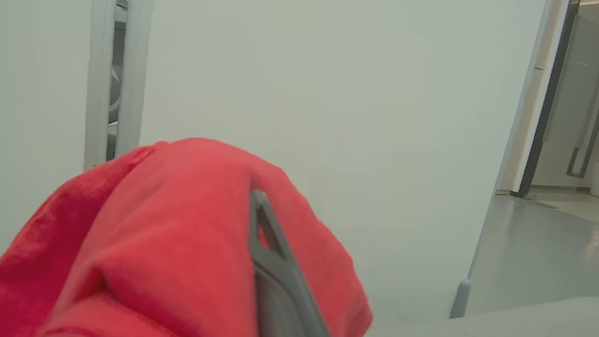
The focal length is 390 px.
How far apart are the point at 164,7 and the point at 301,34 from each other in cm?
23.8

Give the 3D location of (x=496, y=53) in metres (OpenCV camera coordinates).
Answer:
(0.428, -0.255, 0.941)

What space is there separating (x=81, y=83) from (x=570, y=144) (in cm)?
426.6

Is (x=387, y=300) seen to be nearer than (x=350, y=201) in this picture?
No

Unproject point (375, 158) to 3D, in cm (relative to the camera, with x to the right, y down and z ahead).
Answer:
(15.0, -2.1, 83.1)

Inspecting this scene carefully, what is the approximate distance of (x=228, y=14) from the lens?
1.935 feet

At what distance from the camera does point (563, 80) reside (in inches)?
140.57

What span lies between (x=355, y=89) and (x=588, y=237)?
9.075 ft

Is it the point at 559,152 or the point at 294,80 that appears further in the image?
the point at 559,152

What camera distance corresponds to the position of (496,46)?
3.068ft

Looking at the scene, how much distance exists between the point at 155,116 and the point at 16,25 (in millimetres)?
223

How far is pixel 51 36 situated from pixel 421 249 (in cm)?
88.7

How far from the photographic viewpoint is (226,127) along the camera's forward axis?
640 millimetres

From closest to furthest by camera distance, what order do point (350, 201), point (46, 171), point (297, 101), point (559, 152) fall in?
1. point (46, 171)
2. point (297, 101)
3. point (350, 201)
4. point (559, 152)

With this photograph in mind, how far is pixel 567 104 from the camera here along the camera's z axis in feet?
12.035

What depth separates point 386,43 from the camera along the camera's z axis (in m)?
0.767

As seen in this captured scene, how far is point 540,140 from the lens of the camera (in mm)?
3604

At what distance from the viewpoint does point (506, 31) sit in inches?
36.91

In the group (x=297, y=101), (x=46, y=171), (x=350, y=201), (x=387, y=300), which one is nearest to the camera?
(x=46, y=171)

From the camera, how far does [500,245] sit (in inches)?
93.45

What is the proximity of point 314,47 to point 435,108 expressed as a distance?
33.3 centimetres

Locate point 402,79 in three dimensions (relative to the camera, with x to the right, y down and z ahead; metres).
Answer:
(0.198, -0.176, 0.813)

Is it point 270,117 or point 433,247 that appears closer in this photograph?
point 270,117
